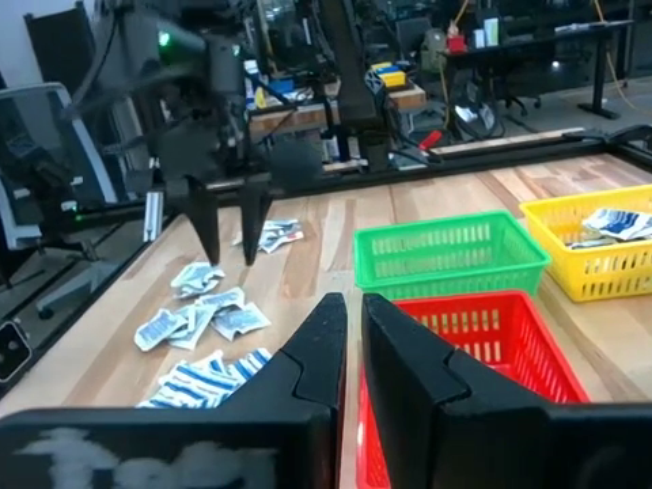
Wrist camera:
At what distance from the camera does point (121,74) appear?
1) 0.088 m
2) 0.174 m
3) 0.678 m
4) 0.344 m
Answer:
4
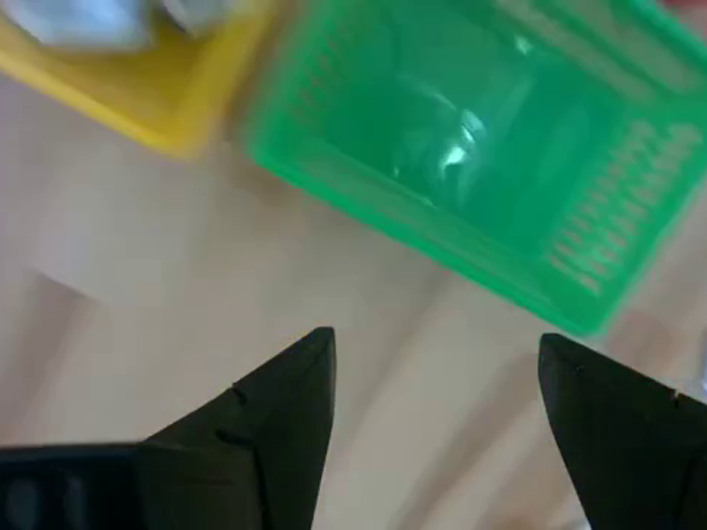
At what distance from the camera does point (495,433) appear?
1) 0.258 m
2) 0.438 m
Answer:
1
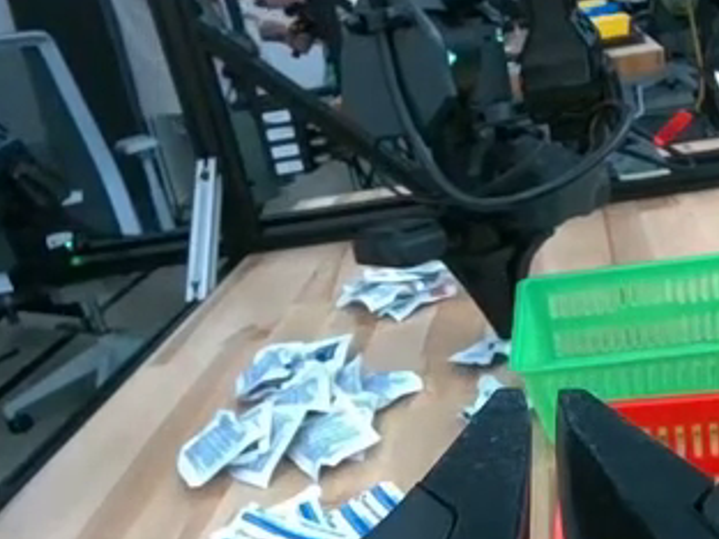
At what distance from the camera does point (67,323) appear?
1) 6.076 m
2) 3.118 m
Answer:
2
